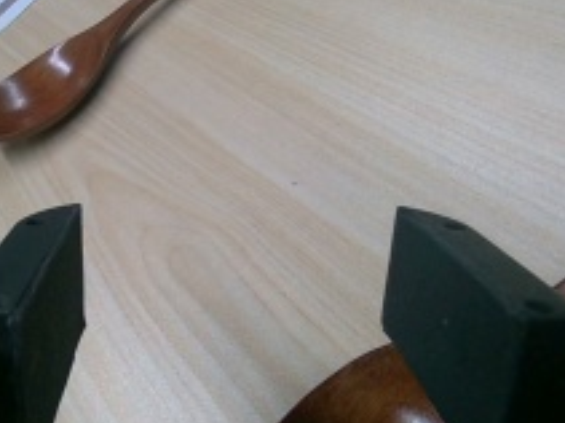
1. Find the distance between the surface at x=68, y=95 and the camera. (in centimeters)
20.7 centimeters
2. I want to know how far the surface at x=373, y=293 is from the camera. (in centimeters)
14.3 centimeters
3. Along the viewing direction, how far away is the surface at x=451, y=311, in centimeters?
8.6 centimeters
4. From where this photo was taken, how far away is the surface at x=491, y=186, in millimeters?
149 millimeters
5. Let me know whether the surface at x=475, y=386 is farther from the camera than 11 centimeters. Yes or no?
No
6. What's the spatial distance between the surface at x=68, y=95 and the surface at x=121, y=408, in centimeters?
12.0 centimeters
